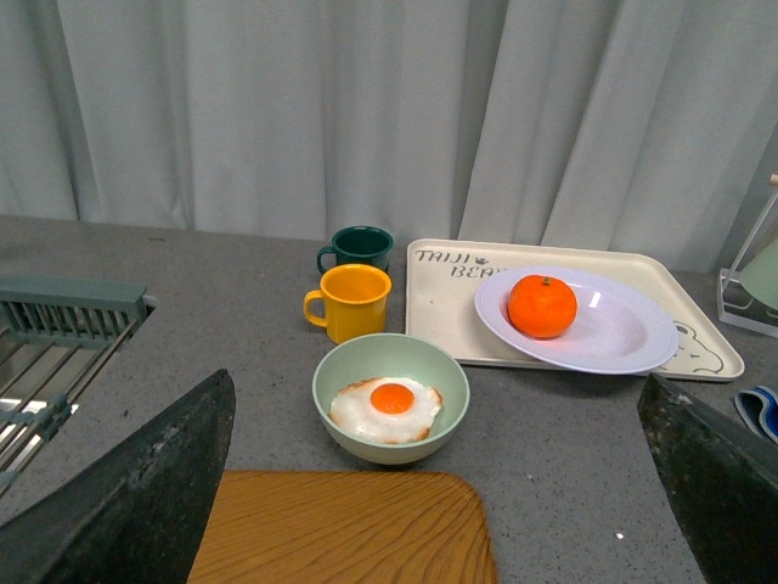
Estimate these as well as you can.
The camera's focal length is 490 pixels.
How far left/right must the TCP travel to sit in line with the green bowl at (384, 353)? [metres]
0.013 left

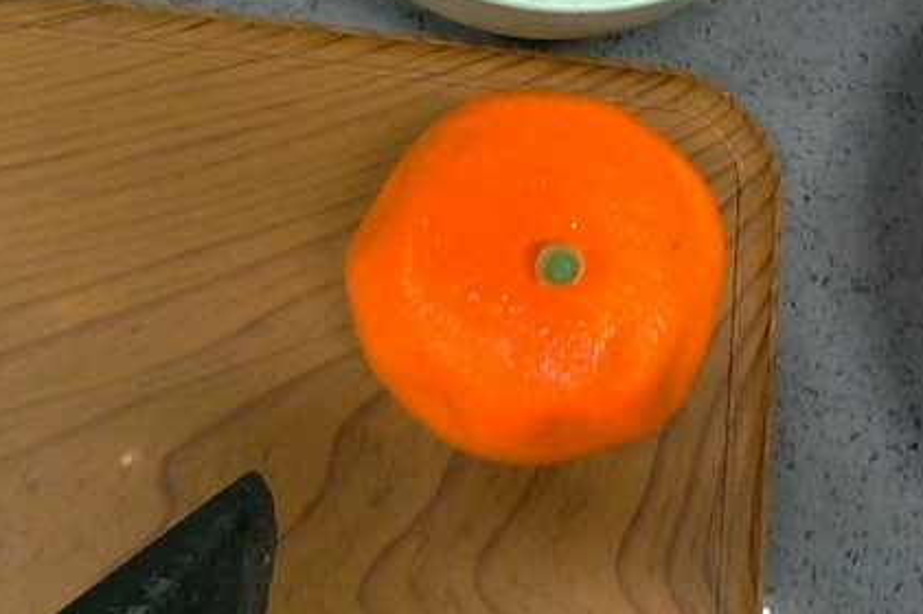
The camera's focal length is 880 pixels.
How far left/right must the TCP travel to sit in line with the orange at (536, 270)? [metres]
0.013 left

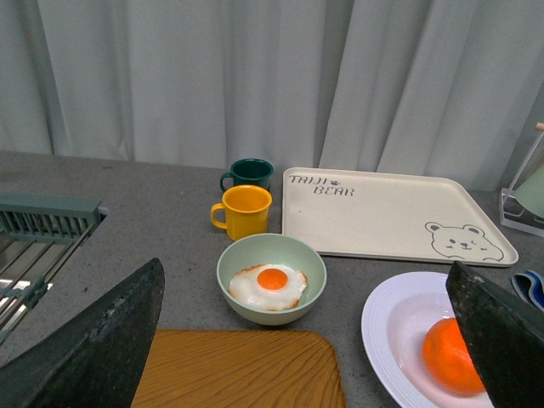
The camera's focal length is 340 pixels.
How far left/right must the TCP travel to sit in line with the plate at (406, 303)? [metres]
0.160 right

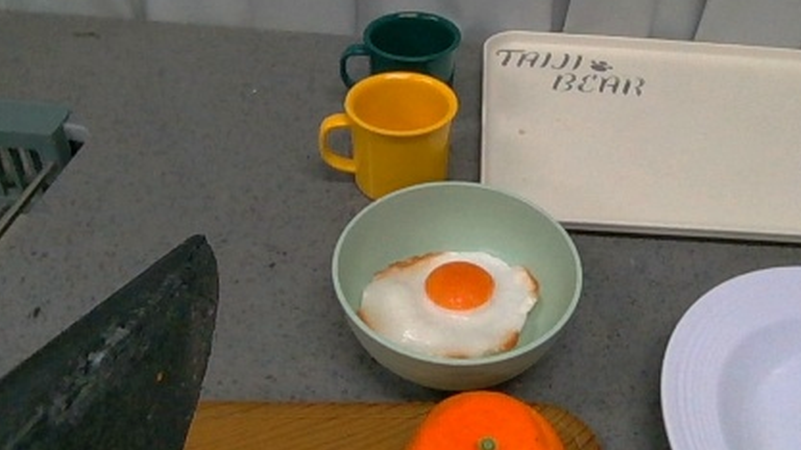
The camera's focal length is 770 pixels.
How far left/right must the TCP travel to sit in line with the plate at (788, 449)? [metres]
0.155 right

